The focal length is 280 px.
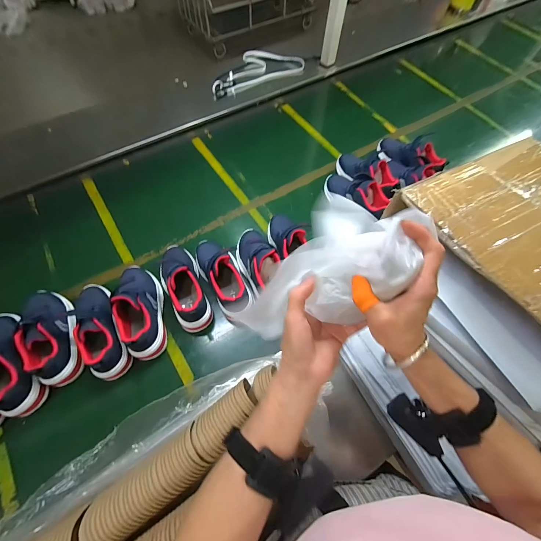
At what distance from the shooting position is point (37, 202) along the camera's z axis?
31.44 inches

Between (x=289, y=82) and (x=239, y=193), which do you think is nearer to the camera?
(x=239, y=193)

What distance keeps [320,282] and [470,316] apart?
258mm

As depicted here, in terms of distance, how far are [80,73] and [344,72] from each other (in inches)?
72.43

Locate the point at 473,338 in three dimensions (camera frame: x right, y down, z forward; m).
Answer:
(0.288, 0.096, 0.400)

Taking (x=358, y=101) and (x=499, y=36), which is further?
(x=499, y=36)

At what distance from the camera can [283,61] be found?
1054 millimetres

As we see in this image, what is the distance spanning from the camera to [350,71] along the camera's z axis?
118.9cm

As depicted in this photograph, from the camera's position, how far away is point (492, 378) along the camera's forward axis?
0.40 m

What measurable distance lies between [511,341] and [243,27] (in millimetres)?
2626

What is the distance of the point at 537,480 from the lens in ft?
0.85

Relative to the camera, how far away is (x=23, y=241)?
0.74 meters

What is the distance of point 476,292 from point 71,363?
0.74m

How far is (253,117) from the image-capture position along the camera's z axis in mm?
1022

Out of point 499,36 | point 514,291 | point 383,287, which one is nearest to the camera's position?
point 383,287

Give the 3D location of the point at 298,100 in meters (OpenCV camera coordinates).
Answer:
(0.109, -0.657, 1.088)

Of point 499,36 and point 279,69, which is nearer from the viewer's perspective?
point 279,69

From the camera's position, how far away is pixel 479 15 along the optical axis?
1372mm

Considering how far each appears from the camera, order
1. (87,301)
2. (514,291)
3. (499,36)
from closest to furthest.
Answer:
(514,291) < (87,301) < (499,36)

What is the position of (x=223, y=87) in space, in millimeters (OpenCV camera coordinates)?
(-164, -639, 984)

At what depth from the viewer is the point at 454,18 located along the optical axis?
1.29 meters

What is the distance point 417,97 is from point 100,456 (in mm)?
1484

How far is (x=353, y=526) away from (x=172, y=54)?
2.84m
